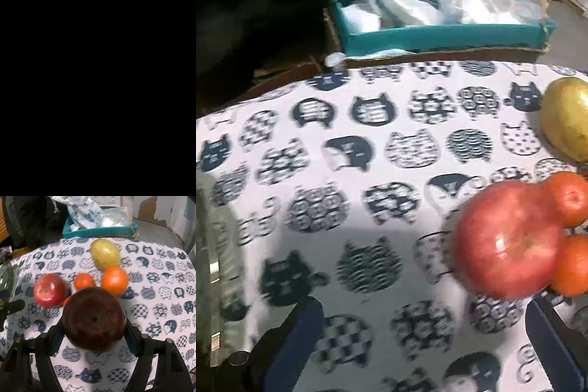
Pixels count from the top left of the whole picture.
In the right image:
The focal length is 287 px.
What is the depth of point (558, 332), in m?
0.08
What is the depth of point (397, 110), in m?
0.23
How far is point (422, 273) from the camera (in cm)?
18.5
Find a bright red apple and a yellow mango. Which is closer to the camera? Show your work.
Bright red apple: pixel (506, 240), depth ≈ 14.5 cm
Yellow mango: pixel (577, 119), depth ≈ 19.8 cm
Comparison: 14.5 < 19.8
Closer: bright red apple
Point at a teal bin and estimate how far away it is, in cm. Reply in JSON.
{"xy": [439, 30], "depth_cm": 32.8}
